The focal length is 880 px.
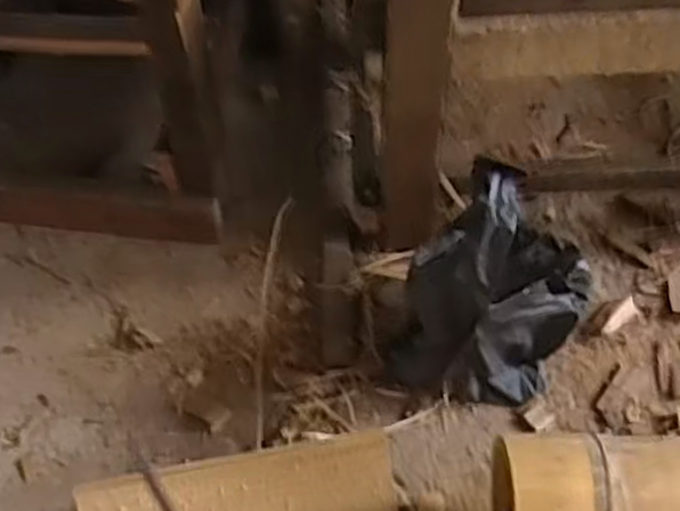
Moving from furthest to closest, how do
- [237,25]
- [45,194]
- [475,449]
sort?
[237,25] → [45,194] → [475,449]

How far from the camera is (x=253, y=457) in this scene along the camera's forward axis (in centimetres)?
78.5

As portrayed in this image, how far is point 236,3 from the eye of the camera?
3.783 feet

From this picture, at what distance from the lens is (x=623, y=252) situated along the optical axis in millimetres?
963

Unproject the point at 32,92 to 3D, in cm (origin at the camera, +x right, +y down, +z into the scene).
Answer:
(-40.6, -21.5, 115.3)

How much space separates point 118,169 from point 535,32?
1.851ft

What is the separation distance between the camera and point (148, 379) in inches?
35.24

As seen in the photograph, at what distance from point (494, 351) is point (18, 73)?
72.3 centimetres

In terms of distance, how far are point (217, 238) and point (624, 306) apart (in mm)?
439

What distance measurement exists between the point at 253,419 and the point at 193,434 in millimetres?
66

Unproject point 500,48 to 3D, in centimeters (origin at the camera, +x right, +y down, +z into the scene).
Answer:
(14.1, -18.3, 78.7)

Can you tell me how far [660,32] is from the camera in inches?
30.85

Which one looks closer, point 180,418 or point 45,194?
point 180,418

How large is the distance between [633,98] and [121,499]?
2.579 feet

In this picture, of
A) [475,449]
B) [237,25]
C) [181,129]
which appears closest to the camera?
[475,449]

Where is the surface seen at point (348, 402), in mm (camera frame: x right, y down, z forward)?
(8, 143, 857)

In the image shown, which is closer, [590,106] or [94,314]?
[94,314]

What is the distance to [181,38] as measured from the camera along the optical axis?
803 mm

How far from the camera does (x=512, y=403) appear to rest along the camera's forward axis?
0.85m

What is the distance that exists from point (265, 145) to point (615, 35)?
45.6 cm

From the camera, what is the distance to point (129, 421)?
85.5cm

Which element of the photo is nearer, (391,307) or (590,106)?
(391,307)

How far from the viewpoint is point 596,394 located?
0.86 meters
